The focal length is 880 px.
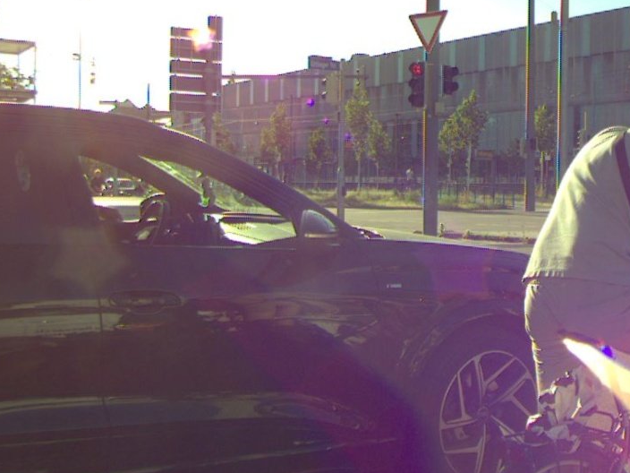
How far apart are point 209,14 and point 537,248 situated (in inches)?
1262

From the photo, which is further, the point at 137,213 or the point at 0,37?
the point at 0,37

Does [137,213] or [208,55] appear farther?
[208,55]

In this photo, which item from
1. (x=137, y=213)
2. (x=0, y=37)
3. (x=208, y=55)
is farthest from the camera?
(x=0, y=37)

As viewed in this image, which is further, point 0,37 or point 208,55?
point 0,37

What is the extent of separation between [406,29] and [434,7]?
661 mm

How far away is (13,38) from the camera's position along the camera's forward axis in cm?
4942

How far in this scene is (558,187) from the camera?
2566 millimetres

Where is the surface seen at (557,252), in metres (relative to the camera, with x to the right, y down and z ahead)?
(0.69, 0.04, 2.47)

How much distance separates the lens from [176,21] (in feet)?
107

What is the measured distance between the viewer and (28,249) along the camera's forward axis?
3161mm

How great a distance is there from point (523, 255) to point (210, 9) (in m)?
32.1

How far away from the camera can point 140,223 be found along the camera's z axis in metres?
4.59

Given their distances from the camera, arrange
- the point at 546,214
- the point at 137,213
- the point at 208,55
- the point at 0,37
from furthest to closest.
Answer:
the point at 0,37 > the point at 208,55 > the point at 137,213 > the point at 546,214

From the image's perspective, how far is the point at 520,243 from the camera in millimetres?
2575

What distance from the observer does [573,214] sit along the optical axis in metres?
2.47

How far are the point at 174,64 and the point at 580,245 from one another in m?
31.6

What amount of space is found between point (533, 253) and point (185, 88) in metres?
31.4

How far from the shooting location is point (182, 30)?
3288 cm

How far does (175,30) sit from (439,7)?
61.8 ft

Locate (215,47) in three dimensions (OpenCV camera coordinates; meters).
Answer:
(-3.69, -6.90, 33.30)

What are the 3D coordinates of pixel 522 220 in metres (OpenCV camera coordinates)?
(0.61, -0.04, 2.56)

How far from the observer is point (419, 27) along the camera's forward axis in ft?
52.4
